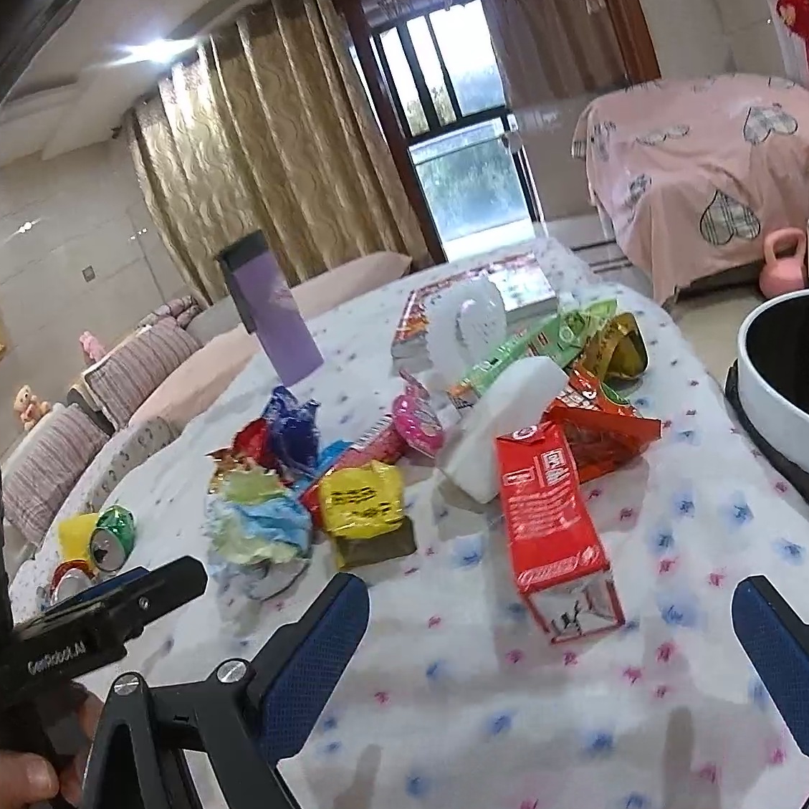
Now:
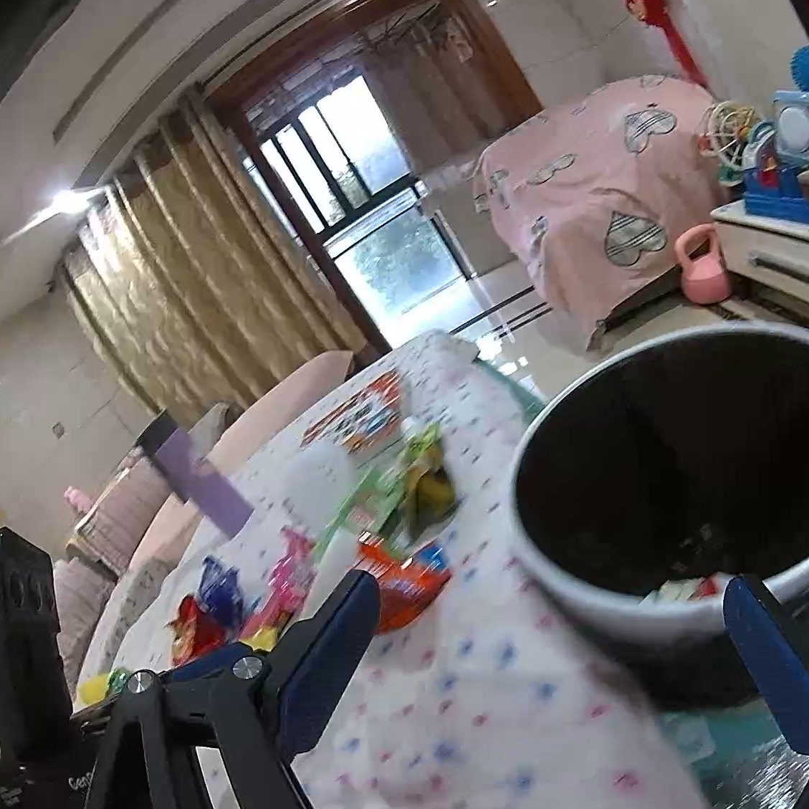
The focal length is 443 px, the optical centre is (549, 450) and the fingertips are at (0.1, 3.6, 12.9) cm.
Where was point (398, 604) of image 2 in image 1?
[609, 447]
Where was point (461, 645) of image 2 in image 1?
[680, 501]
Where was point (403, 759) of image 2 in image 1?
[619, 620]
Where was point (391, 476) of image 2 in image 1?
[568, 332]
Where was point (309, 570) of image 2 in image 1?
[445, 409]
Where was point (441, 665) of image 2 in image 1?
[657, 520]
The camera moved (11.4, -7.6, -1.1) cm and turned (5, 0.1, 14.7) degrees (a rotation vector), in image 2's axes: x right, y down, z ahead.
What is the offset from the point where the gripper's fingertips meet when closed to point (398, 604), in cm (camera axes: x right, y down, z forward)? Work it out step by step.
Same point in image 1: (609, 447)
Lens distortion: noticeable, but triangulation still works here
Without the rotation = (609, 447) rotated by (-5, -0.1, -14.7) degrees = (611, 470)
Disparity in x = 611 - 398 = 213 px
Pixels from centre = 611 - 549 = 62 px
Depth = (focal length * move right - pixels from centre * move ahead) / disparity = (443 * 11.4 - 62 * (-1.1)) / 213 = (5050.2 - (-68.2)) / 213 = 5118.4 / 213 = 24.0 cm
Right of the camera ≈ -8.9 cm
Down from the camera ≈ 9.1 cm
From the fingertips = (right, down, depth) - fingertips = (-8.9, 9.1, 24.0) - (0.1, 3.6, 12.9) = (-9.0, 5.5, 11.1) cm
Would closing now pinch that exact spot? no
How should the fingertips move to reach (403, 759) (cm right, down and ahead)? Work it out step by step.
Same point in image 1: (619, 620)
Lens distortion: too large to triangulate
Depth ≈ 16.9 cm
Right of the camera ≈ -7.2 cm
Down from the camera ≈ 15.1 cm
From the fingertips = (right, down, depth) - fingertips = (-7.2, 15.1, 16.9) - (0.1, 3.6, 12.9) = (-7.3, 11.5, 4.0) cm
Would closing now pinch that exact spot? no
